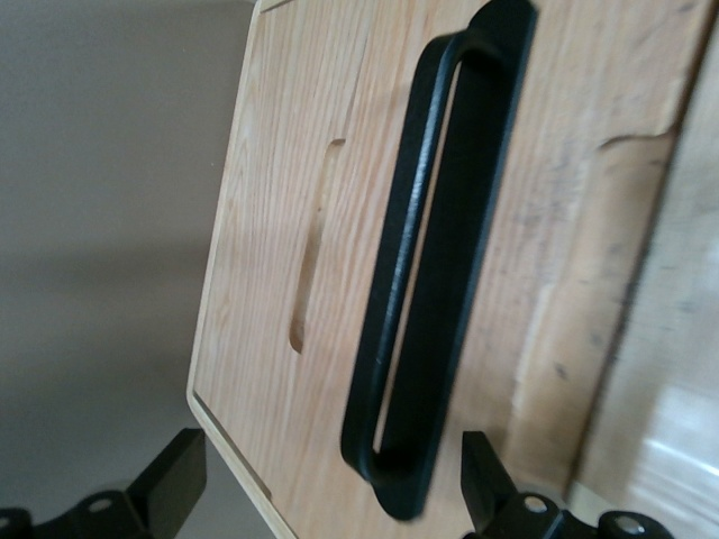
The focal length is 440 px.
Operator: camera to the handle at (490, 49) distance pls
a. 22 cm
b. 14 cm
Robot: b. 14 cm
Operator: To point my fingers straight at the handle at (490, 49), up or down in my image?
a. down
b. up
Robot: b. up
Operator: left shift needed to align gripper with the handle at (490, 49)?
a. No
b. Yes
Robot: a. No
